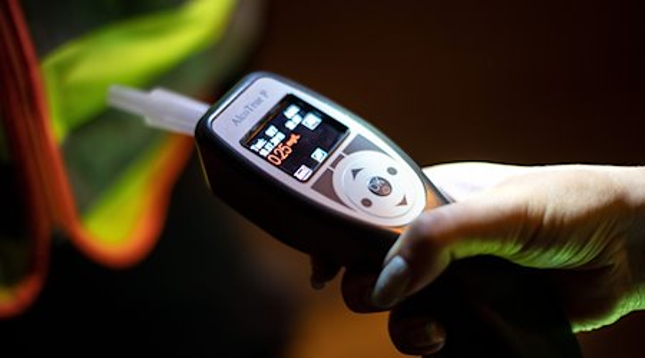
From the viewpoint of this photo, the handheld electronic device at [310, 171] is 41.0 cm away.
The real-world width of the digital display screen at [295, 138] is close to 3.0 cm.
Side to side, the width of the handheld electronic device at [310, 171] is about 4.9 cm.
